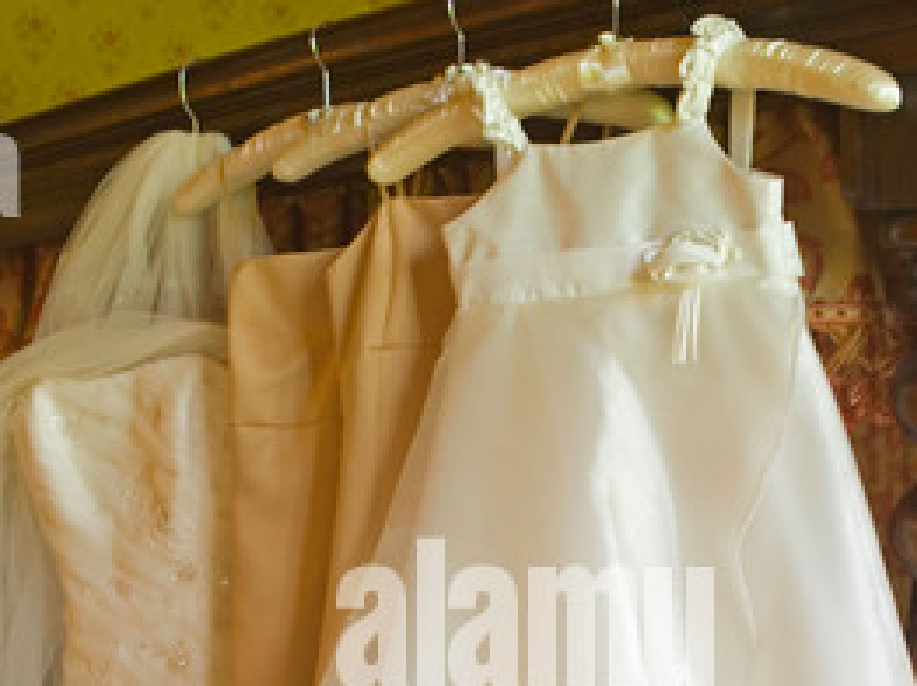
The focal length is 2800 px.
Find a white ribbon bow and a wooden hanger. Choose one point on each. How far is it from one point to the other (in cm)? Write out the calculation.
White ribbon bow: pixel (691, 278), depth ~ 209.7 cm
Wooden hanger: pixel (642, 75), depth ~ 217.2 cm
Gap across the image ~ 17.1 cm
Depth gap = 217.2 - 209.7 = 7.5 cm
Total distance = sqrt(gap across the image**2 + depth gap**2) = sqrt(17.1**2 + 7.5**2) = 18.7 cm
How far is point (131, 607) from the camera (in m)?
2.488
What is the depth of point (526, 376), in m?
2.138
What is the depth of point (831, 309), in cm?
221.7
